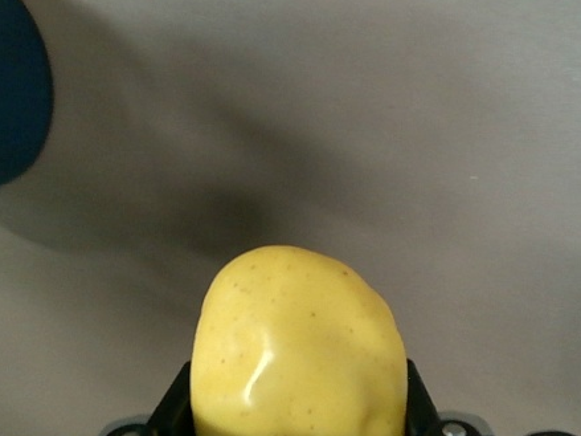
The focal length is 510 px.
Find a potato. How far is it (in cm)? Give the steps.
Pixel: (299, 366)
Edge pixels: (191, 379), (405, 379)
Span in pixels = 405 − 191 = 214 px
True span ≈ 5.6 cm
Distance from the camera = focal length × true span / span in pixels = 510 × 5.6 / 214 = 13.3 cm
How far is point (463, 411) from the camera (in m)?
0.313
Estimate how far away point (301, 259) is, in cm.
14.2
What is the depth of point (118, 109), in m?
0.317
